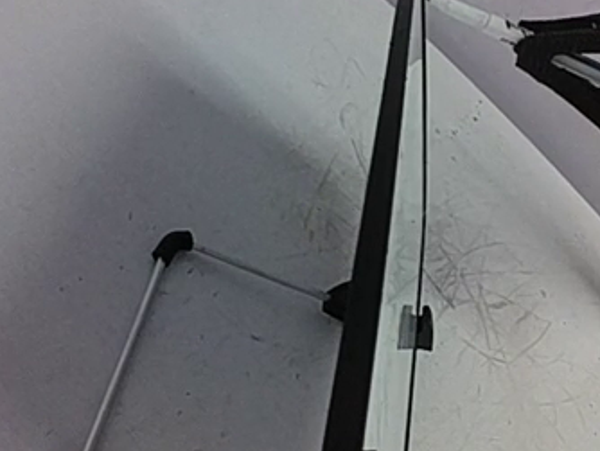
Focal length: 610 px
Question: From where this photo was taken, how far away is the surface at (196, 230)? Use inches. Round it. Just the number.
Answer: 14

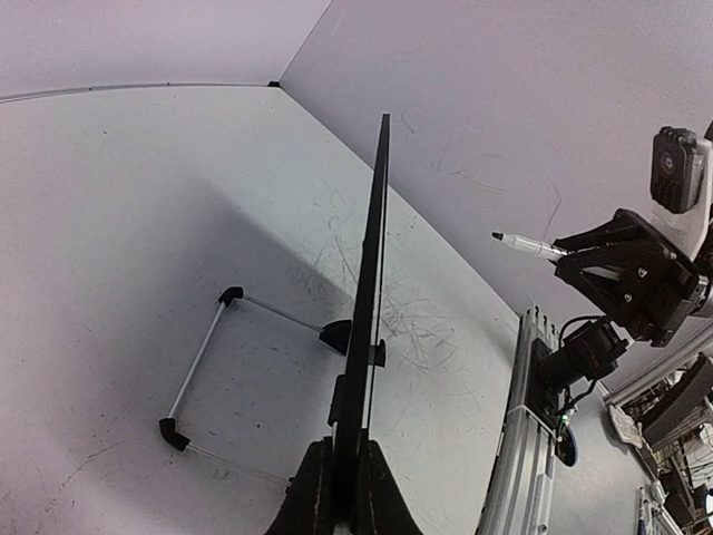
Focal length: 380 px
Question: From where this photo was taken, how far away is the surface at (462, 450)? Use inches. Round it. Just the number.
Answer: 15

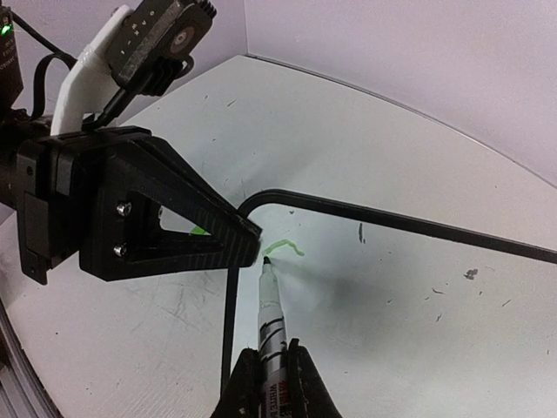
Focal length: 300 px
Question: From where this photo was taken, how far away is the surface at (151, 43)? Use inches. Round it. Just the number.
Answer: 4

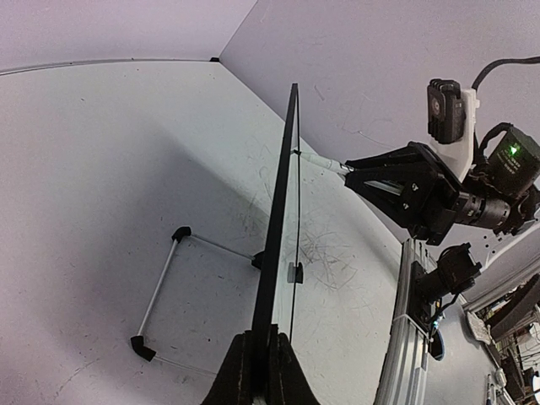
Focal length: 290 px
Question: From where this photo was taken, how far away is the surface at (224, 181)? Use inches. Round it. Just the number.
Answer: 17

